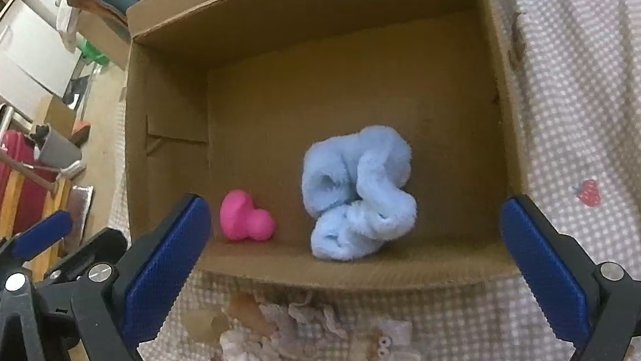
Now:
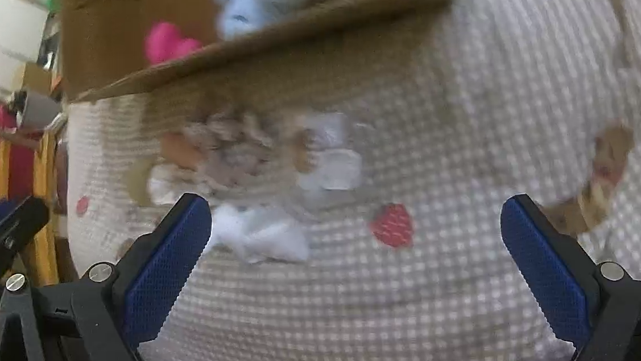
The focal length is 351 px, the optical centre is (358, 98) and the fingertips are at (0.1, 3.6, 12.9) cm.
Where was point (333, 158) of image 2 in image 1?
[399, 356]
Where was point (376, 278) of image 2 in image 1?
out of view
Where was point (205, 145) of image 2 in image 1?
[280, 324]
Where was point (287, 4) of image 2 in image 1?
[379, 241]
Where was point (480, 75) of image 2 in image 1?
[529, 311]
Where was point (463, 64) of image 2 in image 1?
[518, 302]
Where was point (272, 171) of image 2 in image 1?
[340, 350]
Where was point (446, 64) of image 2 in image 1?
[505, 301]
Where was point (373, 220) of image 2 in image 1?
out of view
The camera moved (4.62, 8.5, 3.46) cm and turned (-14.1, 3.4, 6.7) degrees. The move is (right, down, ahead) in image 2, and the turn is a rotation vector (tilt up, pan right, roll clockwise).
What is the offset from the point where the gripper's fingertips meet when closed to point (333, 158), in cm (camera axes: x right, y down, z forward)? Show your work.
In image 1: (399, 356)
Lens distortion: too large to triangulate
Depth ≈ 19.7 cm
Right of the camera = (x - centre x) × depth / focal length = (333 - 358) × 19.7 / 351 = -1.4 cm
Down from the camera = (y - centre y) × depth / focal length = (158 - 98) × 19.7 / 351 = 3.4 cm
Offset = (right, down, depth) - fingertips = (-1.4, 3.4, 19.7) - (0.1, 3.6, 12.9) = (-1.5, -0.2, 6.8) cm
Would the fingertips close on that exact spot? no
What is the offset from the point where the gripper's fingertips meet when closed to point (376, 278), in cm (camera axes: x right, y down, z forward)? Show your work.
In image 1: out of view, so can't triangulate
Depth ≈ 16.6 cm
Right of the camera ≈ 0.9 cm
Down from the camera ≈ 9.4 cm
Offset = (right, down, depth) - fingertips = (0.9, 9.4, 16.6) - (0.1, 3.6, 12.9) = (0.8, 5.8, 3.7) cm
Would the fingertips close on that exact spot? no
